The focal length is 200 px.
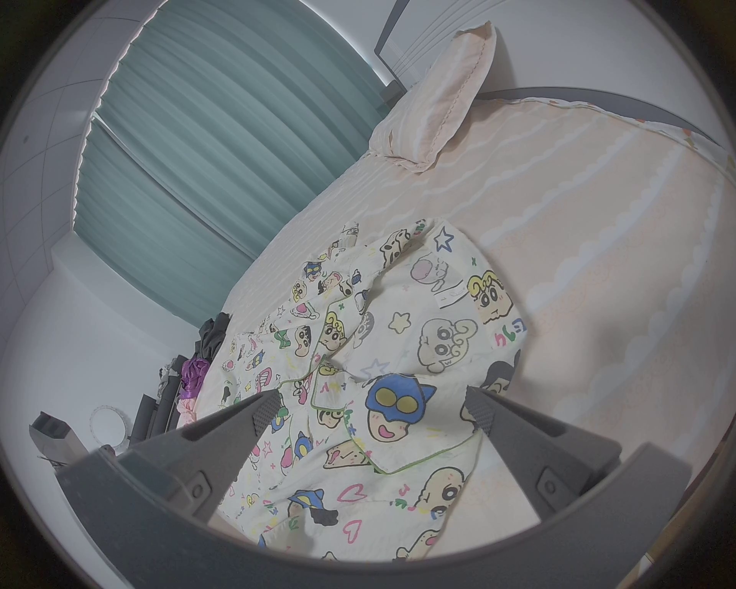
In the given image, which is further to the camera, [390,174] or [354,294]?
[390,174]

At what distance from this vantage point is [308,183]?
135.5cm

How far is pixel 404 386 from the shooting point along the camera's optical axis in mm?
112

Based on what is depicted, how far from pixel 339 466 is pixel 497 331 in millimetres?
150

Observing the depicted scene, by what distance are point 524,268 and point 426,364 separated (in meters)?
0.114

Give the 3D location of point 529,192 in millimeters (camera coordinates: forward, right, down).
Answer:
(167, 180, -113)

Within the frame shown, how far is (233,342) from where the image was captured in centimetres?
56.0

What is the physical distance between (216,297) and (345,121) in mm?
2102

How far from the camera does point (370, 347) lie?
0.629 feet

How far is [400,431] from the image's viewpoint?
0.108 m

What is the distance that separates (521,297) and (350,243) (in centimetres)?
26.1

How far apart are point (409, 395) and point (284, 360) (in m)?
0.241

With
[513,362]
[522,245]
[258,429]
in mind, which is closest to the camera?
[258,429]

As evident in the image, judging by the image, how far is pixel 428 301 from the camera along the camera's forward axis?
176 mm

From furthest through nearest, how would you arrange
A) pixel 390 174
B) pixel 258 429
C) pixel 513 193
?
1. pixel 390 174
2. pixel 513 193
3. pixel 258 429

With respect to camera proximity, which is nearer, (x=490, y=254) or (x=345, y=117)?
(x=490, y=254)

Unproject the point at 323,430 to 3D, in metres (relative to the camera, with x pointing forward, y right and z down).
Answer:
(0.167, -0.043, 0.131)

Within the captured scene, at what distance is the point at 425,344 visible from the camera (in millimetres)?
149

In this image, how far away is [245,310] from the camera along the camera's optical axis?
689 millimetres

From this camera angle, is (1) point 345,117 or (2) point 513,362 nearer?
(2) point 513,362

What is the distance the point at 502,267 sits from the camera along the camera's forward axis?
151mm

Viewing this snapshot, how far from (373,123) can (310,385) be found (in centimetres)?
163.0

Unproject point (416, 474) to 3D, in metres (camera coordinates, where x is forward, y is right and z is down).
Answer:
(0.099, 0.032, 0.116)
